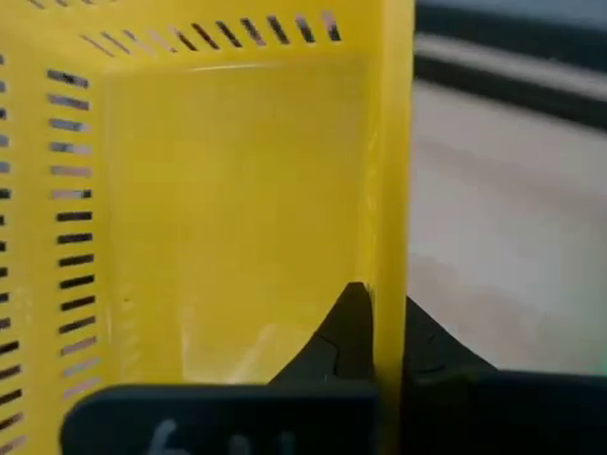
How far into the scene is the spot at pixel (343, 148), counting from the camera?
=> roughly 0.153 m
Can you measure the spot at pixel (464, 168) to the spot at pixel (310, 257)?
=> roughly 0.184 m
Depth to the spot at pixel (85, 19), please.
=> roughly 0.145 m
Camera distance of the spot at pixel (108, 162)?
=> roughly 0.176 m
